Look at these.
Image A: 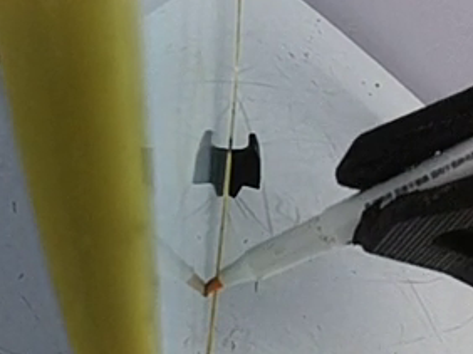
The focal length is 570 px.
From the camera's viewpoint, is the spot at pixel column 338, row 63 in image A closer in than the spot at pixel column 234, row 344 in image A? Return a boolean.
False
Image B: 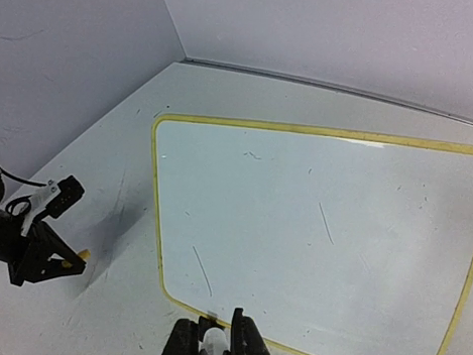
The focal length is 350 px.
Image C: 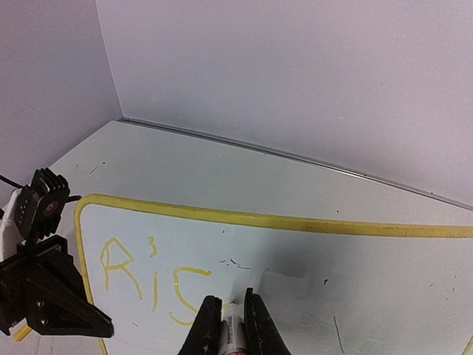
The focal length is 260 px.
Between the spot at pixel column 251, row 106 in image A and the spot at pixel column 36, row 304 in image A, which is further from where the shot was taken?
The spot at pixel column 251, row 106 in image A
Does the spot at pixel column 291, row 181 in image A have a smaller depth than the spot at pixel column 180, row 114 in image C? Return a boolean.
True
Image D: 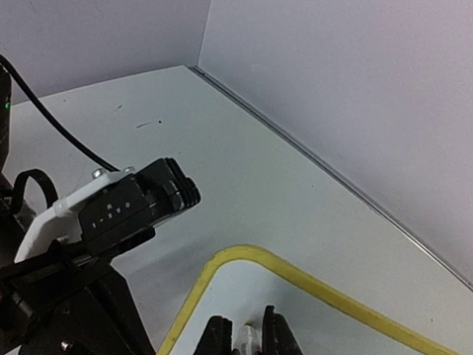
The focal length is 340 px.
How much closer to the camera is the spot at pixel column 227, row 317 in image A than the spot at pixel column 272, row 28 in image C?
11.4 centimeters
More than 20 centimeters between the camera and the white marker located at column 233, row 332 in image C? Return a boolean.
False
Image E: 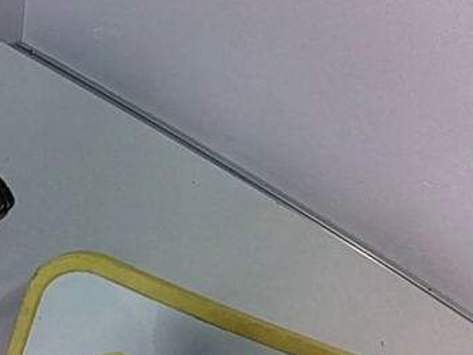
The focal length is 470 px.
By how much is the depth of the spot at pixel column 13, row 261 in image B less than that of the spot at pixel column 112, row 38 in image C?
21.6 centimeters
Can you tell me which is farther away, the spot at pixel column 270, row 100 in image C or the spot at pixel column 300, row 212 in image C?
The spot at pixel column 270, row 100 in image C
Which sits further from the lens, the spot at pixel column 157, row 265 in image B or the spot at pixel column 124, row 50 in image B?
The spot at pixel column 124, row 50 in image B
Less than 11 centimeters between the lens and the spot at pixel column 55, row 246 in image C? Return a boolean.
False
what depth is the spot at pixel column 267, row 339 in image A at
Approximately 28.3 centimeters
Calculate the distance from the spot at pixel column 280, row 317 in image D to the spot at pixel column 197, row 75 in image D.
Approximately 68.0 centimeters
